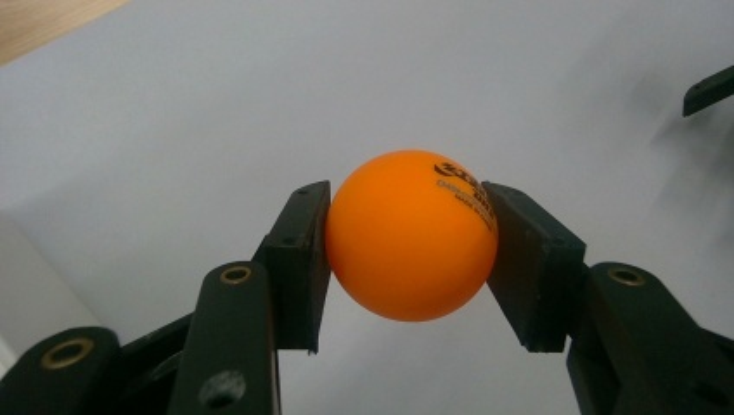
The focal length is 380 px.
- Where along the depth axis is the point at x=708, y=178, counting from the camera?
A. 60.1 cm B. 6.0 cm C. 12.9 cm D. 27.8 cm
- D
- Of the point at x=347, y=218 and the point at x=115, y=291, which has the smaller depth?
A. the point at x=115, y=291 B. the point at x=347, y=218
- B
- what is distance of the point at x=528, y=261 to the camera
A. 2.3 cm B. 5.2 cm C. 7.9 cm D. 3.5 cm
- C
- How far off is the point at x=636, y=293 from whoever took this picture?
A. 10.6 cm B. 6.5 cm
- B
